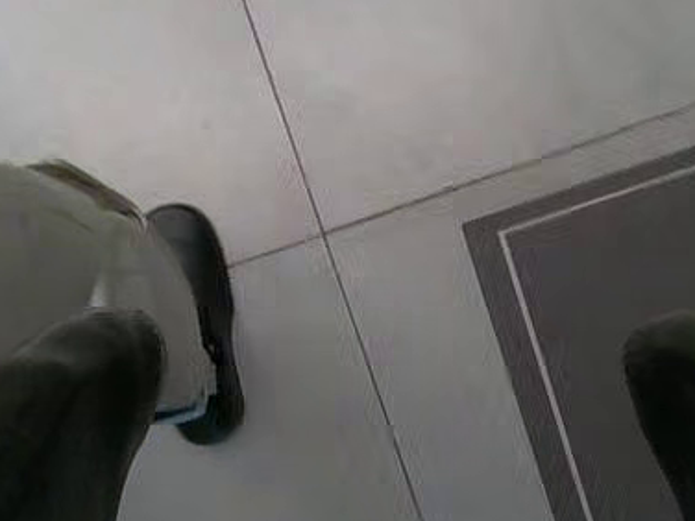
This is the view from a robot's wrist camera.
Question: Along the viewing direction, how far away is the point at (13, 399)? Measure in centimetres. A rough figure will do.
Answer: about 7 cm

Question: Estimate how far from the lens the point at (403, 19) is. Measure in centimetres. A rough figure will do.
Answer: about 59 cm

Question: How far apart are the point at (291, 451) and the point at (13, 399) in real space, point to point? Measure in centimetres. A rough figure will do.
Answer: about 56 cm

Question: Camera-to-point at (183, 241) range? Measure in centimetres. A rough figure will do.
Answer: about 58 cm

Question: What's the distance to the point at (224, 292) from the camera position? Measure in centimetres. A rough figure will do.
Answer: about 59 cm

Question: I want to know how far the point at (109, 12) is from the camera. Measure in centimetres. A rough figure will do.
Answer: about 58 cm

